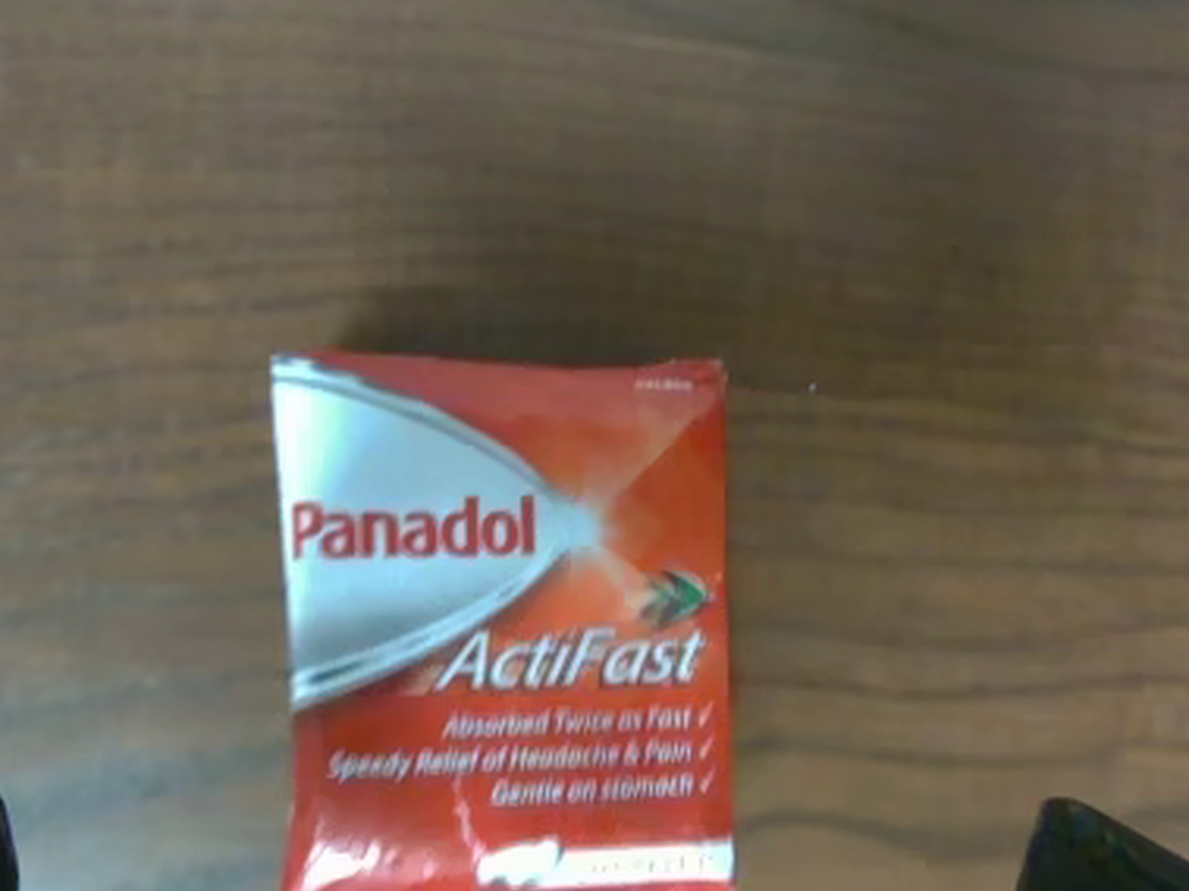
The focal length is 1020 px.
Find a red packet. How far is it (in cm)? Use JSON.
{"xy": [500, 490], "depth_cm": 15.4}
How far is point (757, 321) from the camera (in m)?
0.196
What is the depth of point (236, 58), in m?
0.189
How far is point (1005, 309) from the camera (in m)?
0.201
